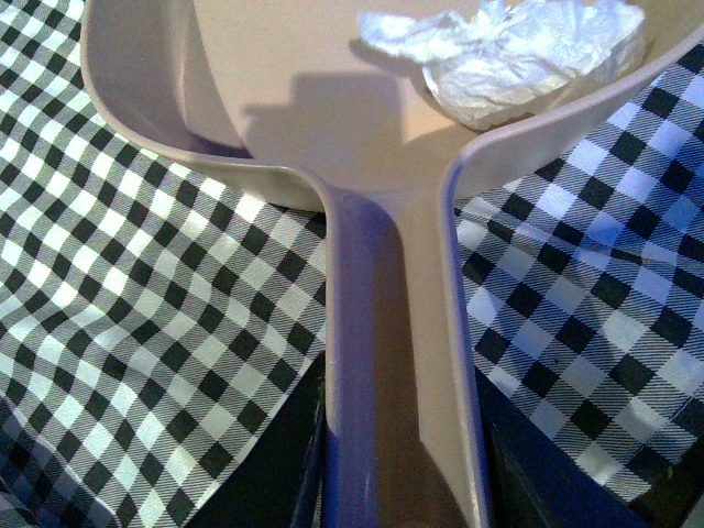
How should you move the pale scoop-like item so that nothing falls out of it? Keep it level and move it slowly so the crumpled white paper stays inside.
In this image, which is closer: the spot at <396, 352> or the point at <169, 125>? The spot at <396, 352>
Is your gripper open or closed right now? It looks closed around the narrow part of the pale plastic item.
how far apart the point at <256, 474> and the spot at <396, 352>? About 4 centimeters
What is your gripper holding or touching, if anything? It appears to be holding a pale, scoop-shaped plastic item by its narrow end.
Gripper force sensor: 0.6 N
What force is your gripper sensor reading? 0.6 N
